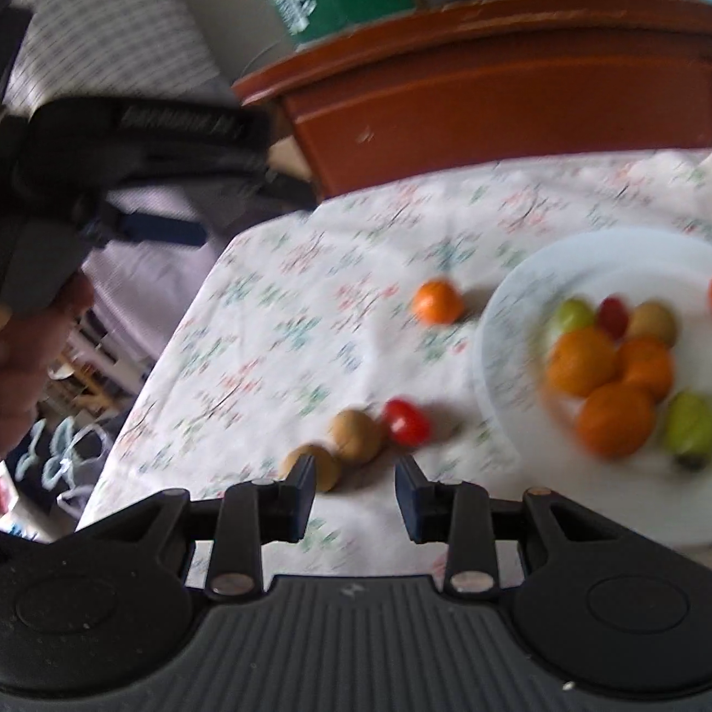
**If you cut the picture in two and binned the half without the part of the plate located at (675, 507), which half, left or right, did you bin?**
Left

**If the camera were centred on the orange located at (617, 419) and should pan to centre the red cherry tomato located at (407, 424), which pan direction would be an error, left or right?**
Right

**Is the orange located at (617, 419) most distant from the left or right edge of the photo?**
Left

**To put the red fruit located at (614, 317) on the opposite side of the red cherry tomato located at (407, 424) in the camera's view, should it be moved right or left?**
Left

